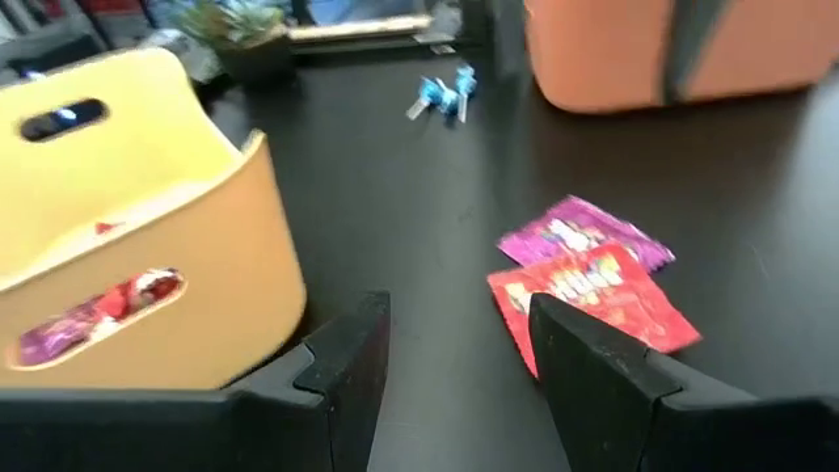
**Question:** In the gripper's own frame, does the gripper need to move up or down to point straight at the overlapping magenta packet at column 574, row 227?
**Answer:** down

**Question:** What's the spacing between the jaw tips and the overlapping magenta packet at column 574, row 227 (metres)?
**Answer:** 0.198

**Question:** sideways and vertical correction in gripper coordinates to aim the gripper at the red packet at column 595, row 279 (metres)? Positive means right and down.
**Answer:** (0.086, 0.046)

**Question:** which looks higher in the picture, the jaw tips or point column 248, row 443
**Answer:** the jaw tips

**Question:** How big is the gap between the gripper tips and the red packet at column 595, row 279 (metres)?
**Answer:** 0.154

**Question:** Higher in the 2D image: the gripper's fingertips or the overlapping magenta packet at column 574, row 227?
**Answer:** the overlapping magenta packet at column 574, row 227

